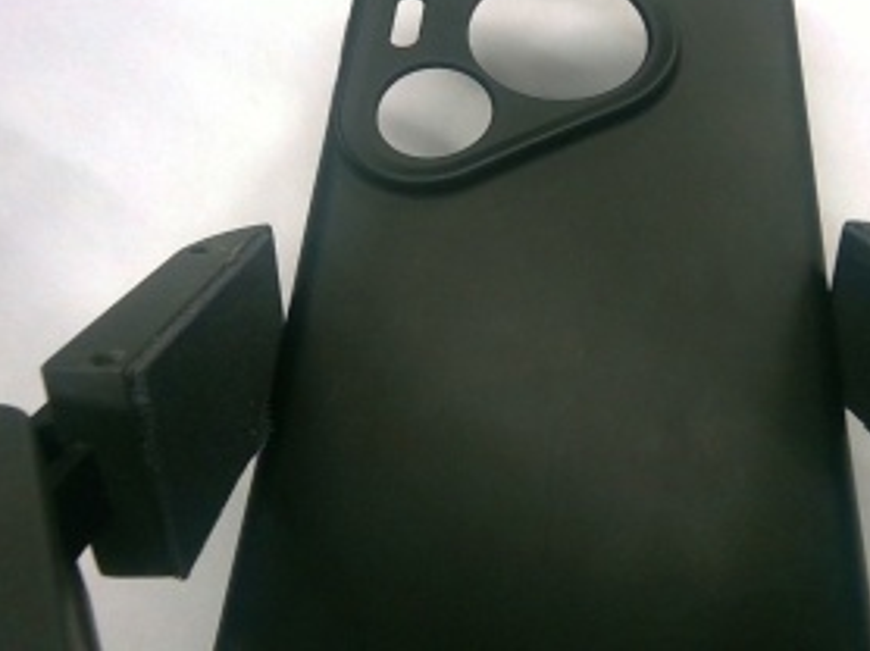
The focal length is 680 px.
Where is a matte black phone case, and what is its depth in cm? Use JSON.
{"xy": [555, 480], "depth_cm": 8.0}
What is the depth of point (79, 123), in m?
0.156
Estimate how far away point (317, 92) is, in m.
0.153
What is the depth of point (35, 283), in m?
0.138
